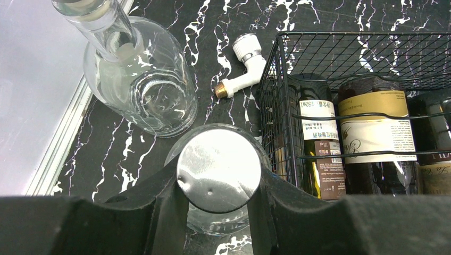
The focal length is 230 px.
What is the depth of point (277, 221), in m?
0.067
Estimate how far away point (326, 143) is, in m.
0.250
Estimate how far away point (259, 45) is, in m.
0.332
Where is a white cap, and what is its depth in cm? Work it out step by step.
Pixel: (246, 44)
Edges: (234, 51), (257, 39)
Span in pixels = sqrt((257 - 234)**2 + (51 - 39)**2) = 26 px
Physical span ~ 3.6 cm
Depth = focal length * physical span / span in pixels = 230 * 3.6 / 26 = 31.8 cm
